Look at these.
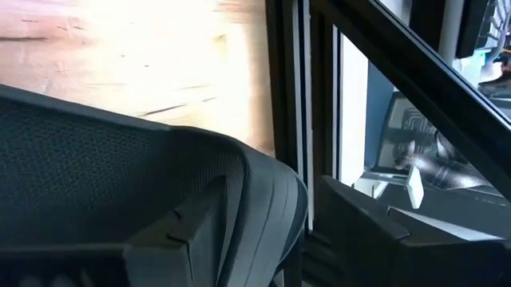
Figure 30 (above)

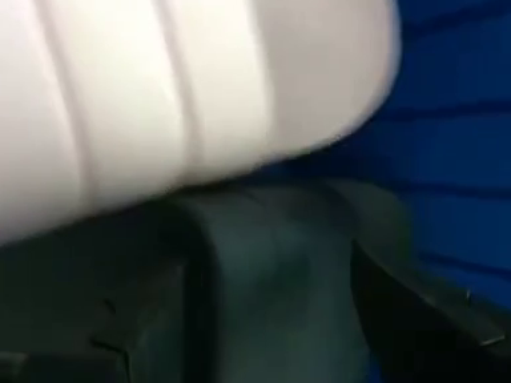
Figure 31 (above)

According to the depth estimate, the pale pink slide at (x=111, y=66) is 10 centimeters from the camera.
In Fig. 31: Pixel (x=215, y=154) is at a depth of 12 centimeters.
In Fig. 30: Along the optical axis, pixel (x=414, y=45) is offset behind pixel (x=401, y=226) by 5 centimeters.
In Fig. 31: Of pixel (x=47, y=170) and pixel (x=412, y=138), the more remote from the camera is pixel (x=412, y=138).
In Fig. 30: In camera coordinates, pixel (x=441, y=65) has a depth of 12 centimeters.
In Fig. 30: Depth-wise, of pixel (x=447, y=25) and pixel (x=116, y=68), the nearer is pixel (x=116, y=68).
